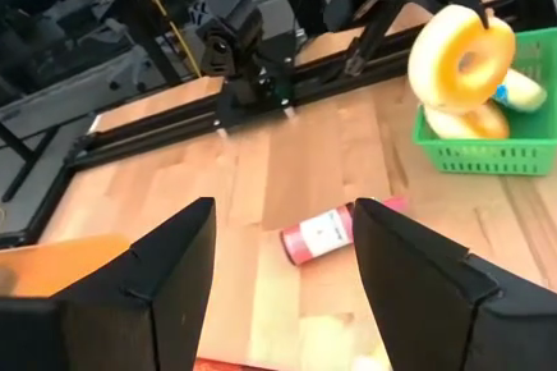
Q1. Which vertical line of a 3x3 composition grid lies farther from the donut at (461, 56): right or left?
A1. left

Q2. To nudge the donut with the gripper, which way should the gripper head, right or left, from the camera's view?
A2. right

